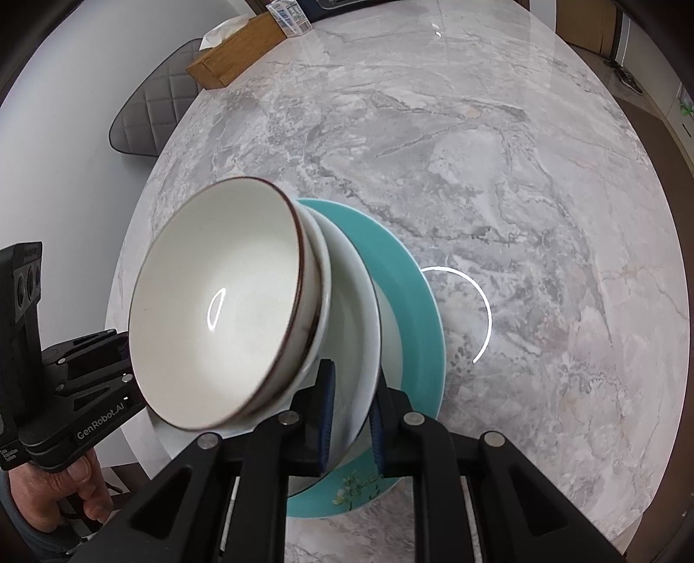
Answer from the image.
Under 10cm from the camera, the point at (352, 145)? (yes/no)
No.
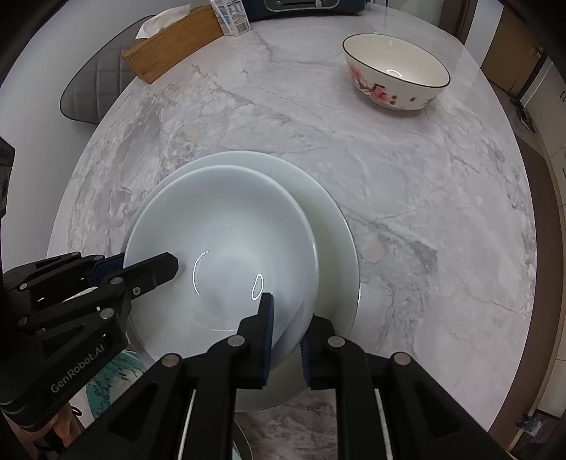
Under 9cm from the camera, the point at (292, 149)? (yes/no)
No.
